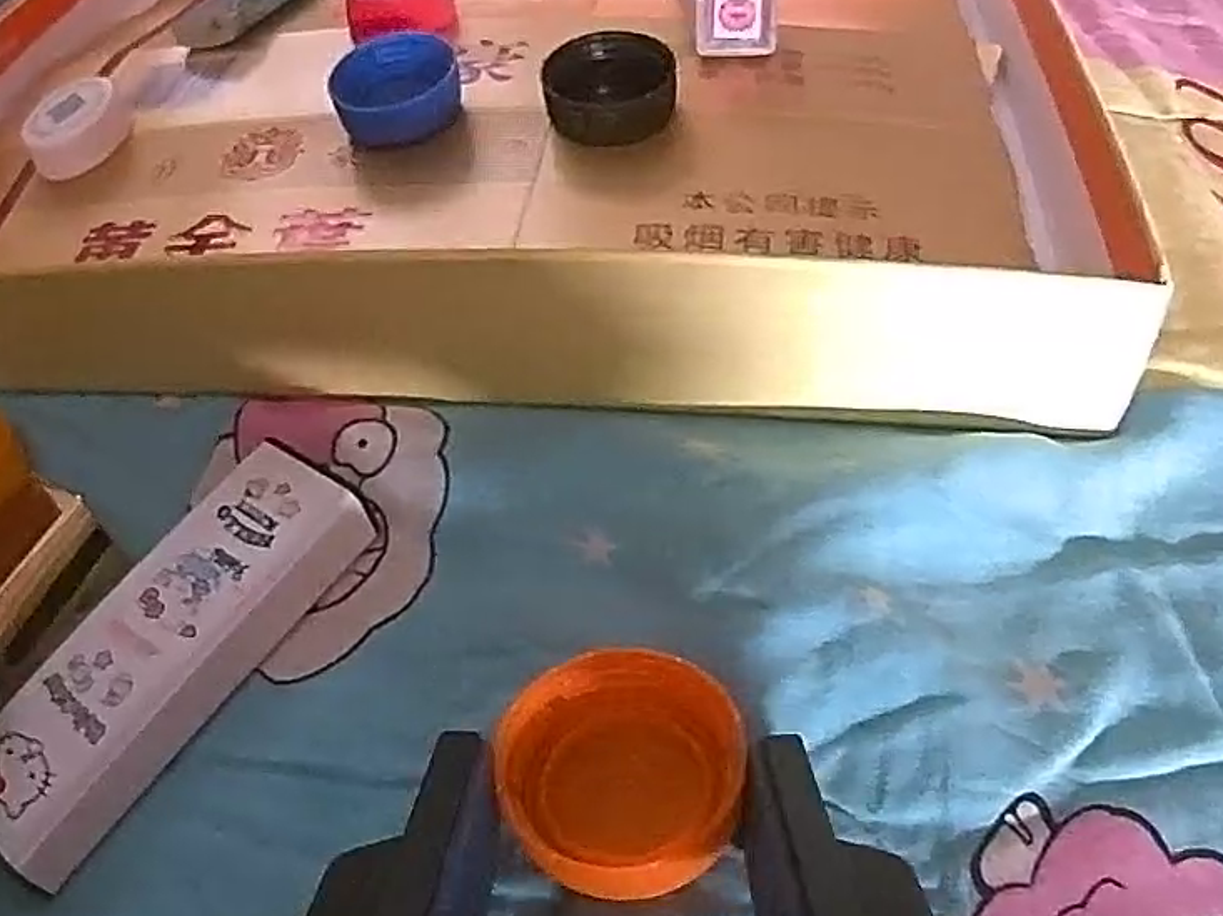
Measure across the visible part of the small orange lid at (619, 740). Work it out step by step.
Physical size ≈ 3.1 cm
Edge pixels: (619, 649), (619, 898)
Size in the image = 898 - 649 = 249 px
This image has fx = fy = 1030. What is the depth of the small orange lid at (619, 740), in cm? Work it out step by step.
Distance = focal length * physical size / size in the image = 1030 * 3.1 / 249 = 12.8 cm
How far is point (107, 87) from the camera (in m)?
0.233
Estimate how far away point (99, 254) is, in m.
0.215
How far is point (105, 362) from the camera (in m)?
0.178
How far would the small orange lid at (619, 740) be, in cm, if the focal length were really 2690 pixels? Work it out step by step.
Distance = focal length * physical size / size in the image = 2690 * 3.1 / 249 = 33.5 cm
